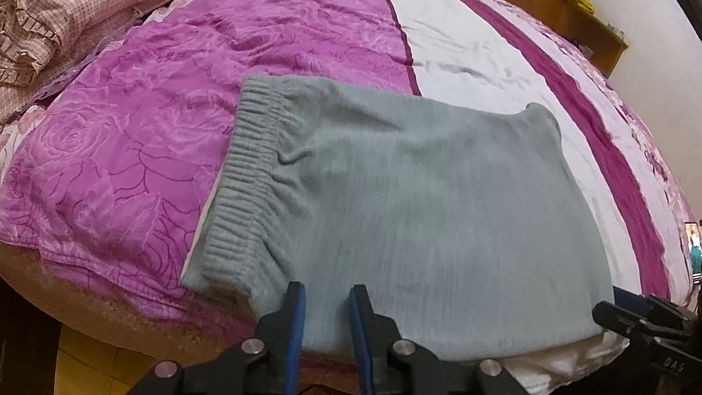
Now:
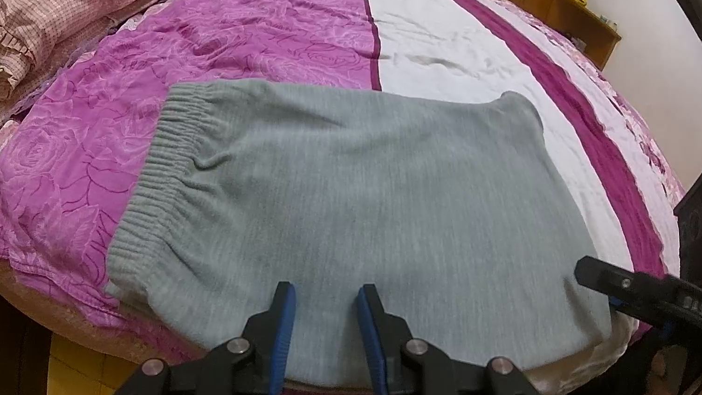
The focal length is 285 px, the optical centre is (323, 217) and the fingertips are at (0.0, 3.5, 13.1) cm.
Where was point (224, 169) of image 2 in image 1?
[304, 164]
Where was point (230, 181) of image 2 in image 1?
[310, 175]
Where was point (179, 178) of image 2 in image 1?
[268, 172]
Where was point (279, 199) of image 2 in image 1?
[358, 193]
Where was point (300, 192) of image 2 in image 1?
[377, 187]
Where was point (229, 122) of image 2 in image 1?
[304, 119]
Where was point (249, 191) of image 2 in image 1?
[328, 186]
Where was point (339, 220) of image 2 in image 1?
[410, 212]
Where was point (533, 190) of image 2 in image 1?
[555, 194]
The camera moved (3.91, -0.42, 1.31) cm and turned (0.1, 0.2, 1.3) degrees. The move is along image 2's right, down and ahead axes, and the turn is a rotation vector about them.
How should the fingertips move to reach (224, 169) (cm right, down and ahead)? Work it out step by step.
Same point in image 1: (304, 164)
Lens distortion: small
Corrected for the turn = (304, 164) rotated by (-0.1, -0.2, -1.3) degrees = (302, 165)
Disparity in x = 302 - 224 = 78 px
Pixels from centre = 302 - 323 = -21 px
Depth = (focal length × move right - pixels from centre × move ahead) / disparity = (285 × 3.91 - (-21) × 1.31) / 78 = (1114.35 - (-27.51)) / 78 = 1141.86 / 78 = 14.6 cm
Right of the camera ≈ -5.3 cm
Down from the camera ≈ -2.6 cm
Offset = (right, down, depth) - fingertips = (-5.3, -2.6, 14.6) - (0.0, 3.5, 13.1) = (-5.3, -6.1, 1.5) cm
Between the fingers? no
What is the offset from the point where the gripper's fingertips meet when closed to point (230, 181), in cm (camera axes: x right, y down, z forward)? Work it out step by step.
Same point in image 1: (310, 175)
Lens distortion: small
Corrected for the turn = (310, 175) rotated by (-0.1, -0.2, -1.3) degrees = (308, 176)
Disparity in x = 308 - 230 = 78 px
Pixels from centre = 308 - 323 = -15 px
Depth = (focal length × move right - pixels from centre × move ahead) / disparity = (285 × 3.91 - (-15) × 1.31) / 78 = (1114.35 - (-19.65)) / 78 = 1134 / 78 = 14.5 cm
Right of the camera ≈ -4.9 cm
Down from the camera ≈ -1.9 cm
Offset = (right, down, depth) - fingertips = (-4.9, -1.9, 14.5) - (0.0, 3.5, 13.1) = (-4.9, -5.4, 1.4) cm
Between the fingers? no
